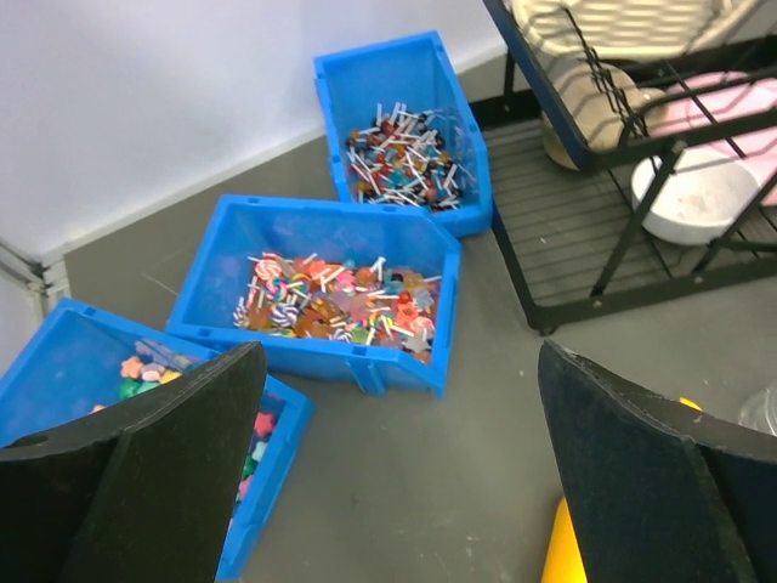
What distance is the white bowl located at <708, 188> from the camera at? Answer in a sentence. It's 0.494 m away.
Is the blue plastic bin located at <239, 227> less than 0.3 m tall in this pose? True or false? true
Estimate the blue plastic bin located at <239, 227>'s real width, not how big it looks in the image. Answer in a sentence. It's about 0.169 m across.
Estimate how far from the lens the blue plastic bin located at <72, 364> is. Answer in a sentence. The camera is 0.448 m from the blue plastic bin located at <72, 364>.
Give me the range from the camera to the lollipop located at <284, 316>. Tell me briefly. Close to 0.496 m.
